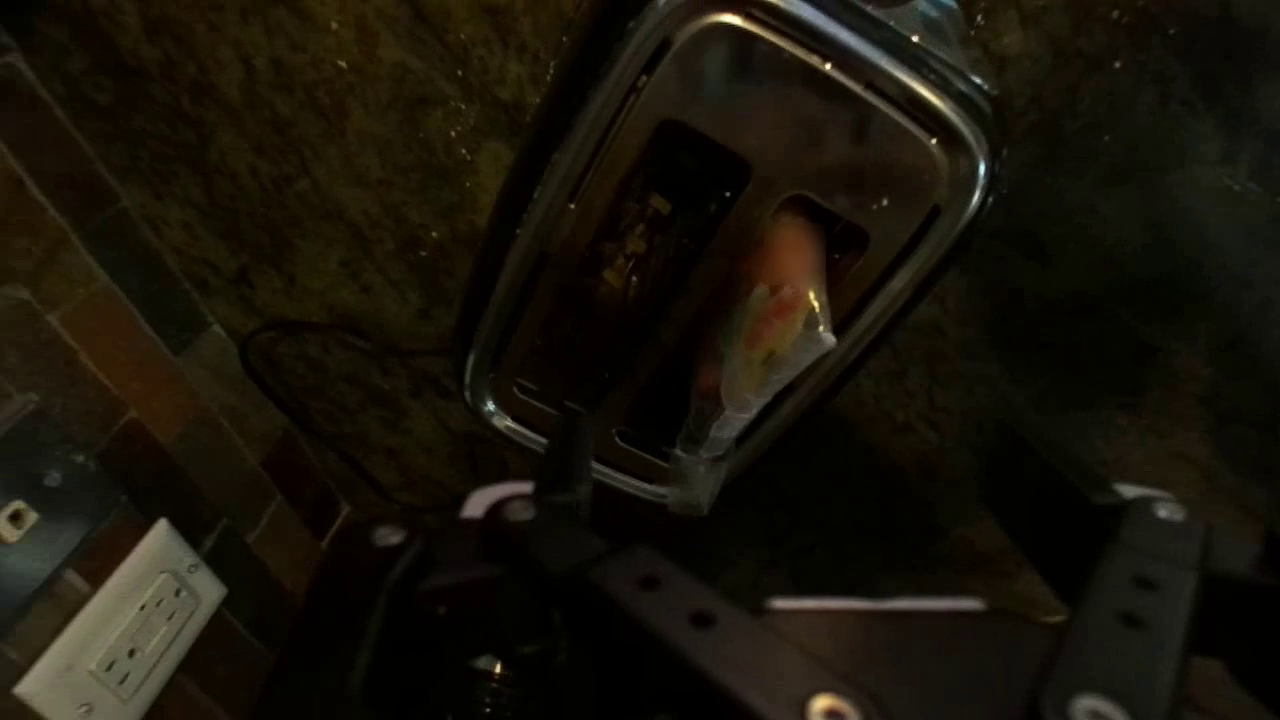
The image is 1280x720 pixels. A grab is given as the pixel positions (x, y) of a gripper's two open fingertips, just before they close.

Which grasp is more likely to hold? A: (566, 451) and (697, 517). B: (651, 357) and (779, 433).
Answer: B

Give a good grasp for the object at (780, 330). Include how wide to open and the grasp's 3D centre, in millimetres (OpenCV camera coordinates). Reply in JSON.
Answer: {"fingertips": [[667, 367], [763, 426]], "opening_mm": 49, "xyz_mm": [28, 14, 298]}

